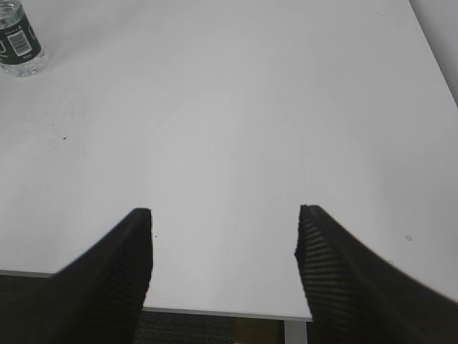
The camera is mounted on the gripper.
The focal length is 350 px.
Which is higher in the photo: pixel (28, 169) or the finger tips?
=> In the photo, pixel (28, 169) appears higher than the finger tips.
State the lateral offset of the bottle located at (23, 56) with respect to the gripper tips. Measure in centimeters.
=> Just about 23.6 cm left.
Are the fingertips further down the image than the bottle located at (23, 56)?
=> Yes.
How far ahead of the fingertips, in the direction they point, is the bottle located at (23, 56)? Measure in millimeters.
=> Roughly 339 mm.
